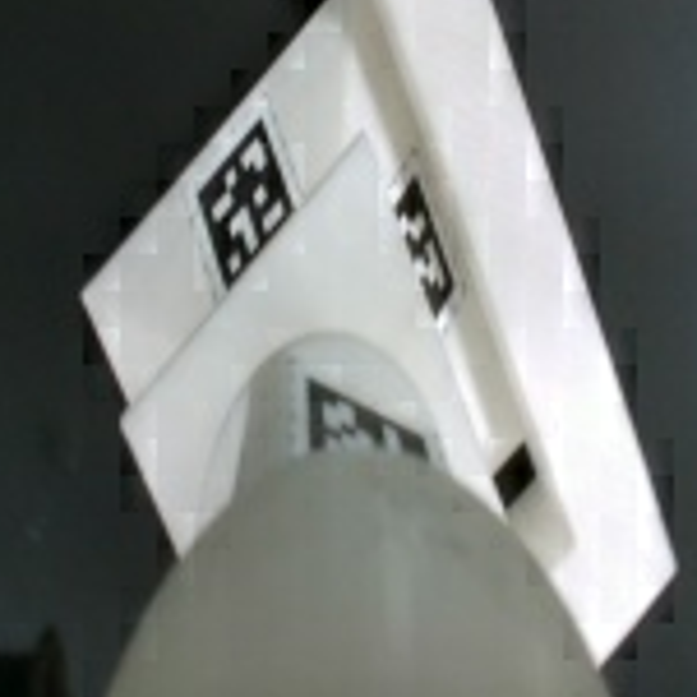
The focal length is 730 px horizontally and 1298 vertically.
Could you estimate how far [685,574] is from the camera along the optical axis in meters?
0.220

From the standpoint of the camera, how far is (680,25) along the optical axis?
0.656ft

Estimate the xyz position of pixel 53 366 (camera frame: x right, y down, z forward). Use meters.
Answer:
(-0.079, 0.003, 0.196)

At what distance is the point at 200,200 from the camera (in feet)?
0.598

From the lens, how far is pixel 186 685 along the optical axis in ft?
0.224

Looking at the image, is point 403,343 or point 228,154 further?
point 228,154

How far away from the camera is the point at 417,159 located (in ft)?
0.609

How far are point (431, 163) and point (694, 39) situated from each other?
0.078 metres

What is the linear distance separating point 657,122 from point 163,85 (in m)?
0.135

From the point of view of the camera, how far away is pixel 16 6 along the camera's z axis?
18.5 centimetres

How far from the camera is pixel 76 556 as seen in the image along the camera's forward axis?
7.99 inches

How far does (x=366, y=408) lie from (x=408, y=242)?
0.074 m

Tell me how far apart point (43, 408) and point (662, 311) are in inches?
6.82

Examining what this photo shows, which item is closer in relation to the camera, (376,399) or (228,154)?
(376,399)

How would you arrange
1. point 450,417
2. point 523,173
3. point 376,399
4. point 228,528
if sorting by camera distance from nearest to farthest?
point 228,528, point 376,399, point 450,417, point 523,173

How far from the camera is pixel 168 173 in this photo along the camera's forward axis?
19.3cm

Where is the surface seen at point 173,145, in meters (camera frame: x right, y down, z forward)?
(-0.046, -0.030, 0.192)

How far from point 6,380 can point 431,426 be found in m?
0.127

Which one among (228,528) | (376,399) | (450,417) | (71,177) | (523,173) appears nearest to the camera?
(228,528)

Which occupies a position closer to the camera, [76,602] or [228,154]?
[228,154]

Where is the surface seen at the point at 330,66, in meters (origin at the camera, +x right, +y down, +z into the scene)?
(-0.005, -0.039, 0.180)

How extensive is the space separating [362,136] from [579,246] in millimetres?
92

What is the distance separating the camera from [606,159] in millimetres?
203
